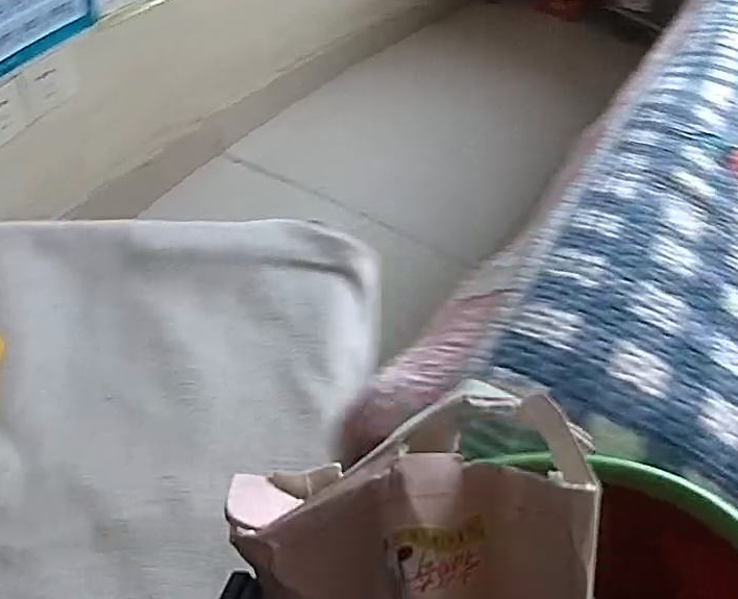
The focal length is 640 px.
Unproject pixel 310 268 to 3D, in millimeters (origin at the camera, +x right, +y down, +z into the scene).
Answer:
(-40, -22, 443)

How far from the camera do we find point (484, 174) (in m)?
1.314

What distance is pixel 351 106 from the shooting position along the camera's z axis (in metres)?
1.445

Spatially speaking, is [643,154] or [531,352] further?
[643,154]

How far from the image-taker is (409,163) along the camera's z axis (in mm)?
1315

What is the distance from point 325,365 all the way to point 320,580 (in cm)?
29.3

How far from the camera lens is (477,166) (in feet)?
4.378

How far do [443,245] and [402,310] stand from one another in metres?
0.180

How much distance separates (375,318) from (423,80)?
4.154 ft

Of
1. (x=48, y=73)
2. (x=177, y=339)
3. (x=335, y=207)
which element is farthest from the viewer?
(x=335, y=207)

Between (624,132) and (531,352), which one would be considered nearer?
(531,352)

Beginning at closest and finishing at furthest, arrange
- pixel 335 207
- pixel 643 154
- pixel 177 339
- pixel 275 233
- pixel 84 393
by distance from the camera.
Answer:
pixel 84 393, pixel 177 339, pixel 275 233, pixel 643 154, pixel 335 207

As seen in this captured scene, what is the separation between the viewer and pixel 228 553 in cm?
30.7

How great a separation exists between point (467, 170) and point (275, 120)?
1.413 ft

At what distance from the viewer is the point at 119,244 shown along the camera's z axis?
1.471 feet

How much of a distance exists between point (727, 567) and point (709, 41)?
86.7 centimetres

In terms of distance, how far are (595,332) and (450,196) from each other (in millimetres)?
915

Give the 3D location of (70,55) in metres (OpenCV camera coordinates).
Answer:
(-0.447, -0.387, 0.851)

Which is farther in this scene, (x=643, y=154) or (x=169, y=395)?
(x=643, y=154)

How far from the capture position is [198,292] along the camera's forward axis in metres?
0.424

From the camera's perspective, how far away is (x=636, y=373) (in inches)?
13.55

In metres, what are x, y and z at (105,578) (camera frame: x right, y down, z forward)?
(-0.140, 0.138, 0.291)

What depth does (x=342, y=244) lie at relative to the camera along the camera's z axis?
1.498 ft
